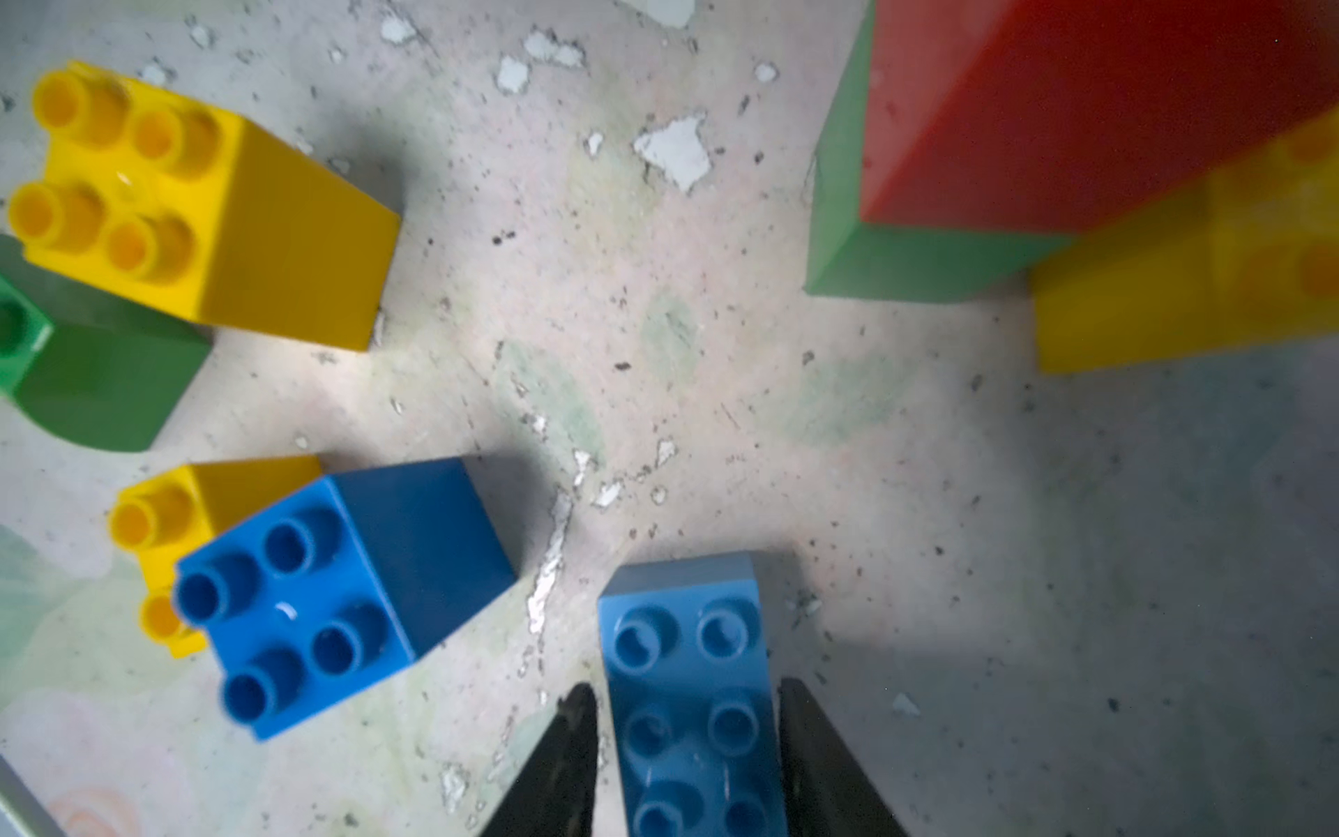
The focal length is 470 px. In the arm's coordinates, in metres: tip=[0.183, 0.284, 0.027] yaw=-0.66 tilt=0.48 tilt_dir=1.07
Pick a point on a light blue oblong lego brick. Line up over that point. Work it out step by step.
Light blue oblong lego brick: pixel (688, 653)
Going straight down, the gripper lands at: (679, 702)
Error right in the image ≈ 0.002 m
Error up in the image ≈ 0.013 m
Image right, in the arm's axes = (cos(yaw), sin(yaw)) = (cos(-0.66), sin(-0.66)) = (0.790, -0.613)
Image up, in the arm's axes = (-sin(yaw), cos(yaw)) = (0.613, 0.790)
Move = error right × image right + error up × image up = 0.002 × (0.790, -0.613) + 0.013 × (0.613, 0.790) = (0.010, 0.009) m
Goal = tip + move = (0.183, 0.284) + (0.010, 0.009) = (0.193, 0.293) m
Length of the move = √(0.010² + 0.009²) = 0.013 m
Lined up to begin with (within 0.02 m)? 0.013 < 0.02, so yes
